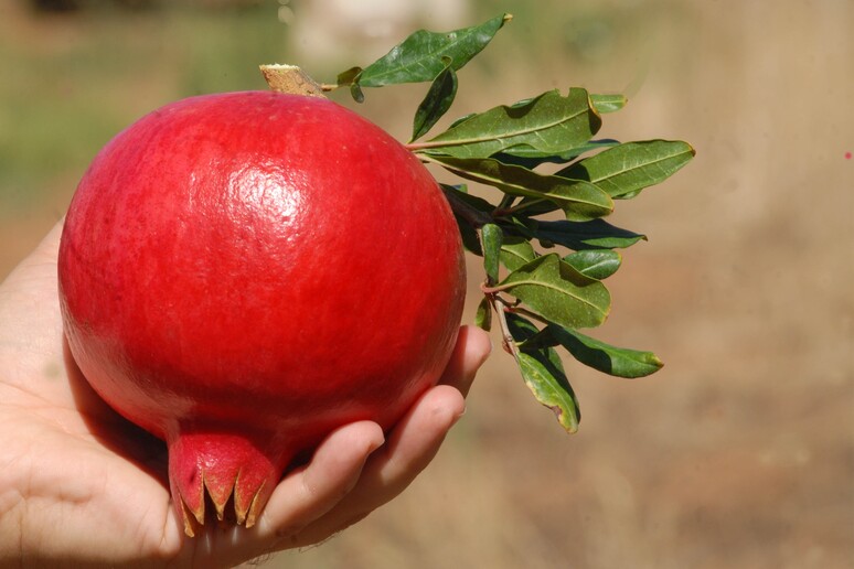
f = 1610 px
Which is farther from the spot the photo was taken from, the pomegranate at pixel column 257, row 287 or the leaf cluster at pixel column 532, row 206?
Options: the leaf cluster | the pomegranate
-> the leaf cluster
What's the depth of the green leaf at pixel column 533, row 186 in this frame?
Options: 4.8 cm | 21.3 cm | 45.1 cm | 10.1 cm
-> 45.1 cm
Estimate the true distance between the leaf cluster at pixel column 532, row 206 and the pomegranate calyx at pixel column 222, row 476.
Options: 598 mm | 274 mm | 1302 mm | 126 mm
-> 126 mm
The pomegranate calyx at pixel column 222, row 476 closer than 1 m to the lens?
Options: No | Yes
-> Yes
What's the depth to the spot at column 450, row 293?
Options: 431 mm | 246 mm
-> 431 mm
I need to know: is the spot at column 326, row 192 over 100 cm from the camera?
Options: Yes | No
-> No
